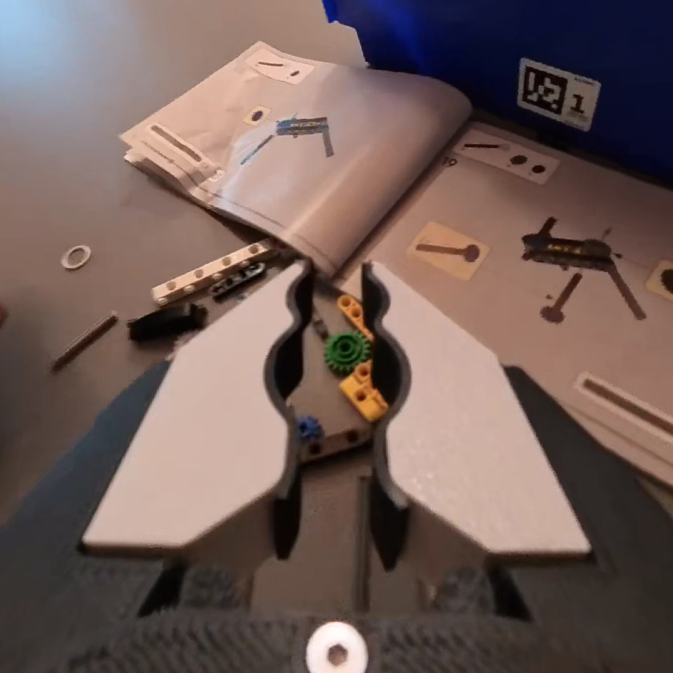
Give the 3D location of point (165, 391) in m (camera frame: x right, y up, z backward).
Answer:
(-0.029, -0.009, -0.088)

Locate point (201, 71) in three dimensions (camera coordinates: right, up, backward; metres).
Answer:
(-0.097, 0.194, -0.355)

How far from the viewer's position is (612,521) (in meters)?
0.068

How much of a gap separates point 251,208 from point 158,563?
8.59 inches

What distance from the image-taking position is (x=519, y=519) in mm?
68

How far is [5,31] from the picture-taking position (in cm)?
44.1

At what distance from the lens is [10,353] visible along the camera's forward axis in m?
0.276

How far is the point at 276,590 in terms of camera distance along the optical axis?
7.77 inches

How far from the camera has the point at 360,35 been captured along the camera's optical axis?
0.978ft

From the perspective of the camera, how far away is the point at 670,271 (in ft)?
0.701

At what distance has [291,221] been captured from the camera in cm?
24.1

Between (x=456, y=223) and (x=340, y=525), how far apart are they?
0.150m

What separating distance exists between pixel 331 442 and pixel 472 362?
0.405 feet

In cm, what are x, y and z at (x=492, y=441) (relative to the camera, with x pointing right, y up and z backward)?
(2.5, -1.6, -7.9)

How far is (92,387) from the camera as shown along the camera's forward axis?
25.5cm
